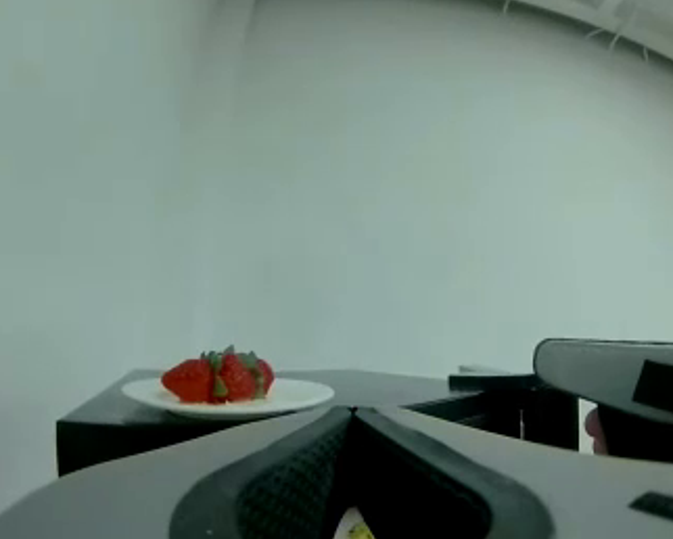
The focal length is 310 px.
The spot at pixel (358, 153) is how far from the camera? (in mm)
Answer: 1069
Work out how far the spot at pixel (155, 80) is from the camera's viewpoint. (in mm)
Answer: 806
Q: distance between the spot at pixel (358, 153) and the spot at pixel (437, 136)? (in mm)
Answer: 321
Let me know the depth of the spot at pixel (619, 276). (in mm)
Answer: 1030
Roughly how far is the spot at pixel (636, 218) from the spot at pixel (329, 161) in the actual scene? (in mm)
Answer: 1391
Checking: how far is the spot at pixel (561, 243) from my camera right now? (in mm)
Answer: 1044
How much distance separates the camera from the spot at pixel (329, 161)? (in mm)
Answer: 1056
